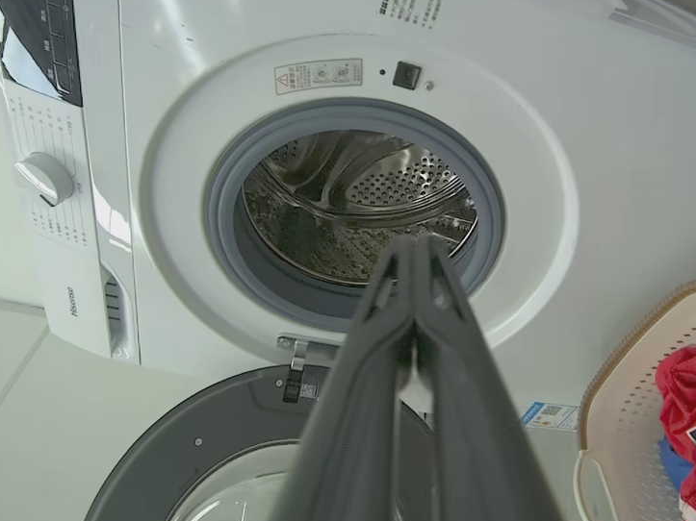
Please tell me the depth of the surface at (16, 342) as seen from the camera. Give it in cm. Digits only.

142.0

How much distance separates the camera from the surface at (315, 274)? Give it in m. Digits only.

0.712

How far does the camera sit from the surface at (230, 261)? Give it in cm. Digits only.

59.6

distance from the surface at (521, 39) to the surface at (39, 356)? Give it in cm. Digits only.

147.2

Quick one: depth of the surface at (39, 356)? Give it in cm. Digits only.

138.9

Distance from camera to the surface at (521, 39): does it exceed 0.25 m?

Yes.

